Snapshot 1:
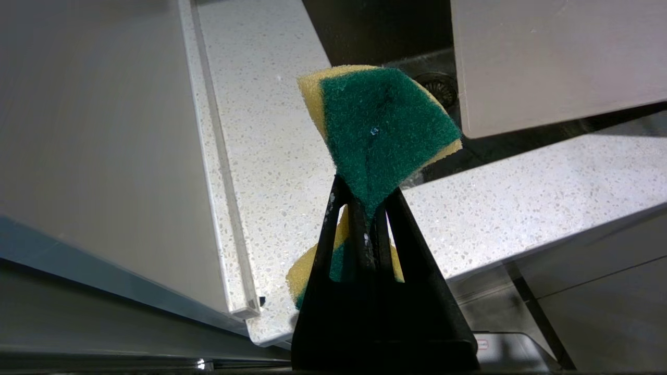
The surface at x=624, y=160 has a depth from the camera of 35.8 cm.
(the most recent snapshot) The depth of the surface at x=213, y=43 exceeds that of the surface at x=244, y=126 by 7.3 cm.
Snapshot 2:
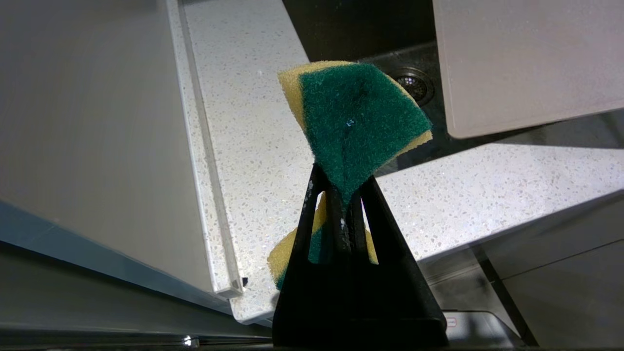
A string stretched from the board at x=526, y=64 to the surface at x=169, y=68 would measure 41.0 cm.
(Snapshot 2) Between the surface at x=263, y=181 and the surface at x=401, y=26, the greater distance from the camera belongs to the surface at x=401, y=26.
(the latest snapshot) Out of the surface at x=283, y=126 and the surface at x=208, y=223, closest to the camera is the surface at x=208, y=223.
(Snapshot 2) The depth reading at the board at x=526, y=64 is 32.0 cm.
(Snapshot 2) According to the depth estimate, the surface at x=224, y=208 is 34.3 cm from the camera.
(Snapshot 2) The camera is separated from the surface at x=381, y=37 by 71.0 cm.
